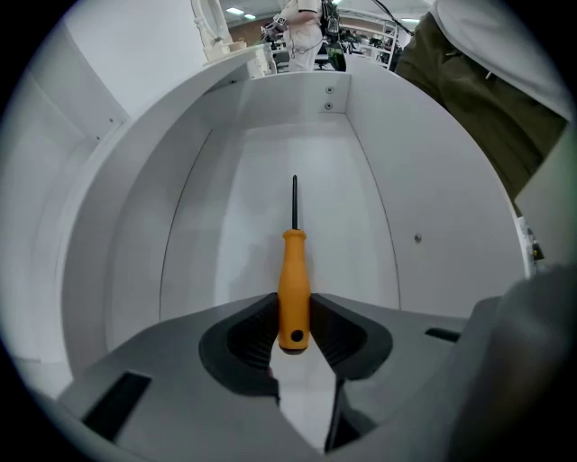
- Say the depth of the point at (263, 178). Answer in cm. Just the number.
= 16.2
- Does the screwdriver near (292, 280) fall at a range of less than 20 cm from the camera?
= yep
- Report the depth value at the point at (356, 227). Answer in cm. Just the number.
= 13.1
